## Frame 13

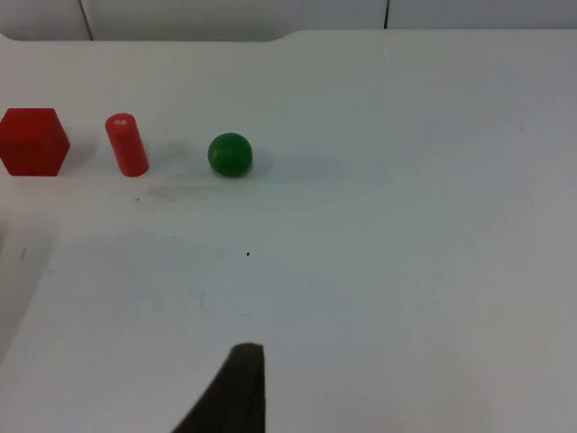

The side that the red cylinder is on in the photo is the left.
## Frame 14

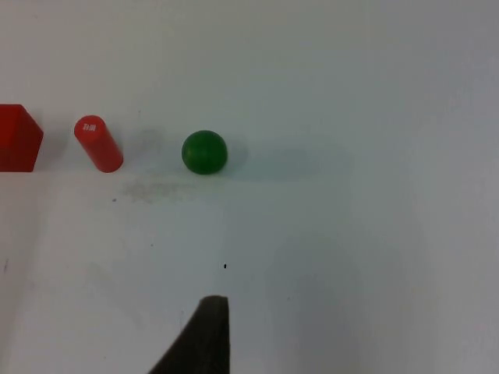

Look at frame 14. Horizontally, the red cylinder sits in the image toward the left.
